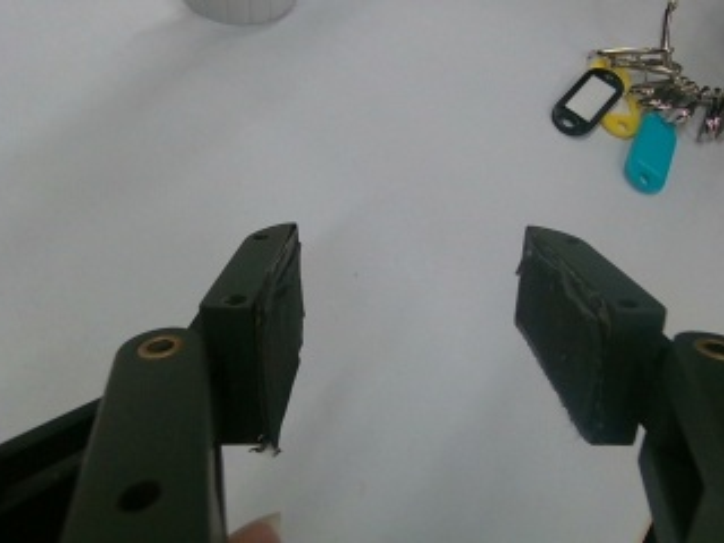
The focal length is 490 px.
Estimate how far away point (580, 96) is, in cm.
24.5
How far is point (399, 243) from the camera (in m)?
0.20
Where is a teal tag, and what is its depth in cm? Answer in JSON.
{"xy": [654, 143], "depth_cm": 23.9}
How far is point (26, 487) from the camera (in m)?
0.06
